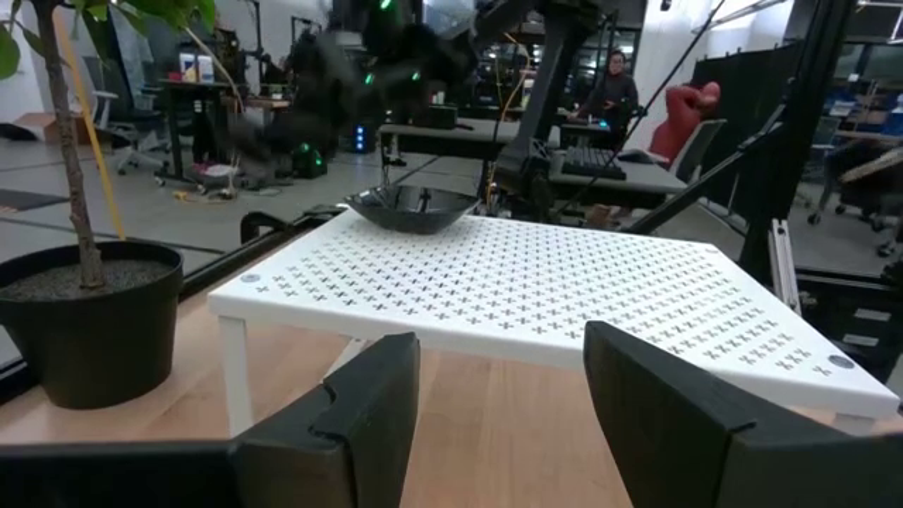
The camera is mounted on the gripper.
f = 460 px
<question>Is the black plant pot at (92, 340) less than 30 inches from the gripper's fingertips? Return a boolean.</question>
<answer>true</answer>
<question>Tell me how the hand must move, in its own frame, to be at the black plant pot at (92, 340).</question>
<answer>10.4 inches left, 4.2 inches down and 7.0 inches forward</answer>
